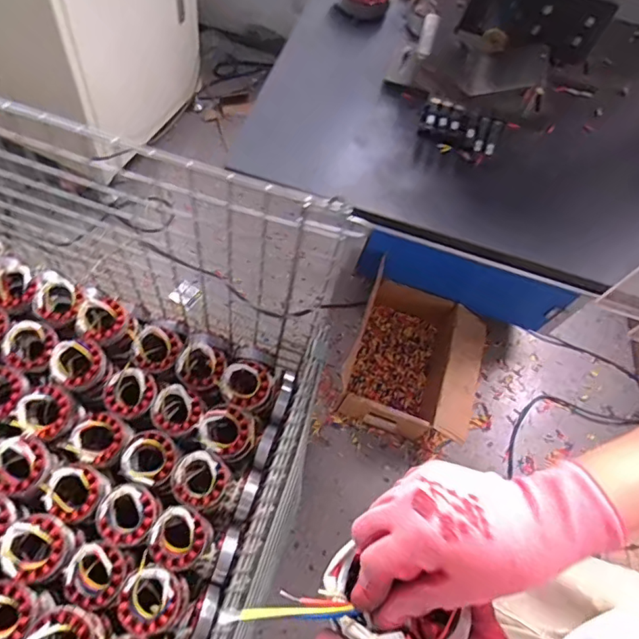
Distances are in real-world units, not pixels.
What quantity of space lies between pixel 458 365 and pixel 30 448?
3.121 feet

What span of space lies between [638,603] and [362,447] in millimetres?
835

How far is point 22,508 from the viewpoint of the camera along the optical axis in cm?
77.1

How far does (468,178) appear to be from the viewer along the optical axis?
0.69 metres

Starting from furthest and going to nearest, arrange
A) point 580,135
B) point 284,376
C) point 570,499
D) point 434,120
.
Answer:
point 284,376, point 580,135, point 434,120, point 570,499

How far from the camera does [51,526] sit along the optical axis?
2.324 feet

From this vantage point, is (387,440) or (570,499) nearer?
(570,499)

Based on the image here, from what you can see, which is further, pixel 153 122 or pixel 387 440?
pixel 153 122

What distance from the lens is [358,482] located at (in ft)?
4.12

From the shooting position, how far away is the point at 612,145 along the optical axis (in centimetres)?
76.7

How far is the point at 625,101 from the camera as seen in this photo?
2.623 ft

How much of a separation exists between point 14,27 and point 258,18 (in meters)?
1.05

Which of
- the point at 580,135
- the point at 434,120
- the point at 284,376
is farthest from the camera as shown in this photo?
the point at 284,376

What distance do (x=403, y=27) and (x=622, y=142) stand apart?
377mm

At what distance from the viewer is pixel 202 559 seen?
79.1 cm

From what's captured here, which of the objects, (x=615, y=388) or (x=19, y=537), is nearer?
(x=19, y=537)

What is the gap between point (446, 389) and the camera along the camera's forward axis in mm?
1305

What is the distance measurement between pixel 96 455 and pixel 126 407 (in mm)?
91

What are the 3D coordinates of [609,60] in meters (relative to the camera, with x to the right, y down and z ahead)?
(0.458, -0.414, 0.838)

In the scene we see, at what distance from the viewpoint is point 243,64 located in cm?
179.8

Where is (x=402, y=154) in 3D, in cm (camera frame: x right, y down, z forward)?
(11.0, -22.4, 69.3)

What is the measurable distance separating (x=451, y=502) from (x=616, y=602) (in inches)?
11.51

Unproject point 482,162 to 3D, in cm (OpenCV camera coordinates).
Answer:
(21.7, -21.1, 69.7)
